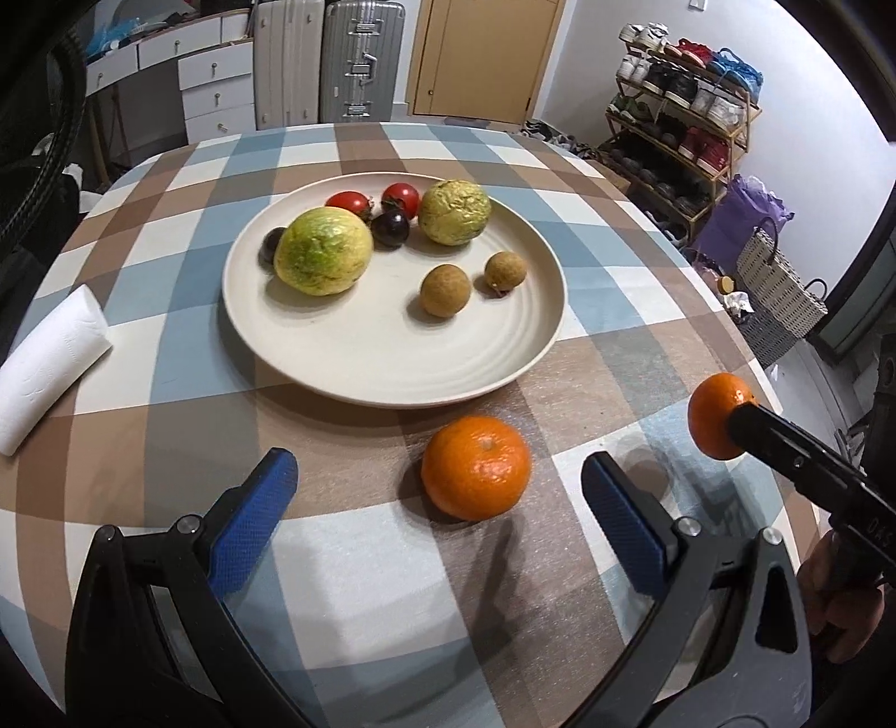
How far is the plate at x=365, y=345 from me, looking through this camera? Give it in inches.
The camera is 7.7 in from the plate at x=365, y=345.

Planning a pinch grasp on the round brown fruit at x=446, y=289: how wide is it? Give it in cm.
Around 3.2 cm, I'd say.

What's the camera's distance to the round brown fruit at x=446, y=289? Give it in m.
Looks like 0.198 m.

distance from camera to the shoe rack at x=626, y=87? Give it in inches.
Close to 49.7 in.

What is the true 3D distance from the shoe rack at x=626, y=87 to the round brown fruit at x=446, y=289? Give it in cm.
Around 206.4 cm.

